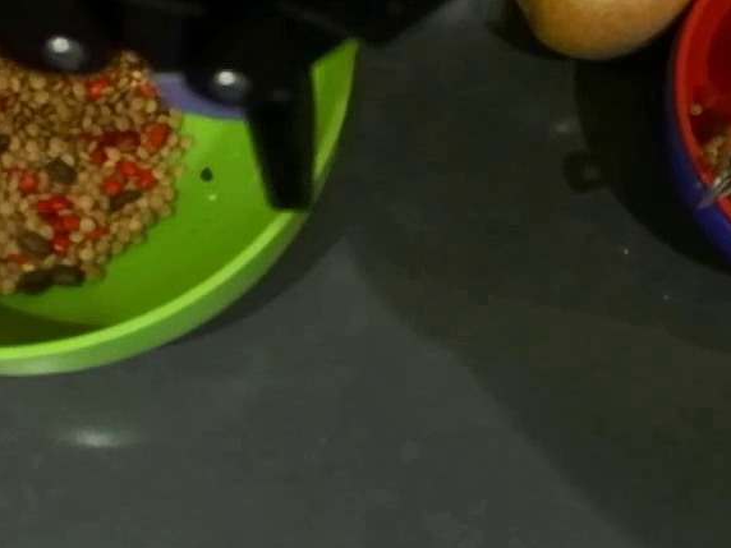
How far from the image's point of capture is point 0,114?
31.6 centimetres

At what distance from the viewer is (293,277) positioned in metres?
0.33

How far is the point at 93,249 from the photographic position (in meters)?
0.31

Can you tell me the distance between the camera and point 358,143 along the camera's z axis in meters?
0.34

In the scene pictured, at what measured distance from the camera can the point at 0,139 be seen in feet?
1.03

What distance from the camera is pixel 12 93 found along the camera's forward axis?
31.9 centimetres

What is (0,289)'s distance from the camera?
12.02 inches
